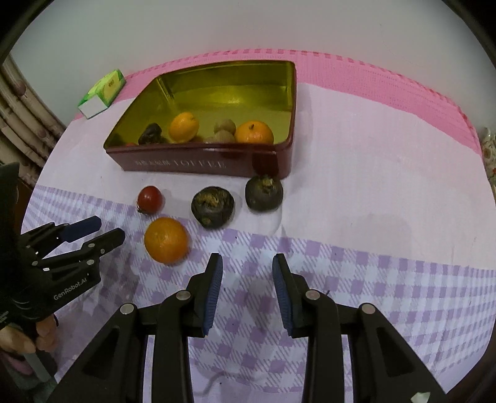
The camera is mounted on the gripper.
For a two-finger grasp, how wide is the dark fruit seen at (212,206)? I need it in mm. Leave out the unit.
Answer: 37
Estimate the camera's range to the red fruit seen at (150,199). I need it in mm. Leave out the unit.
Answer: 178
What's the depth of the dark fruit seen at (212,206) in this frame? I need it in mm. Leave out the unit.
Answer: 161
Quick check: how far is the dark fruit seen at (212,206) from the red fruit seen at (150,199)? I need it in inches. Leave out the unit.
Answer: 2.8
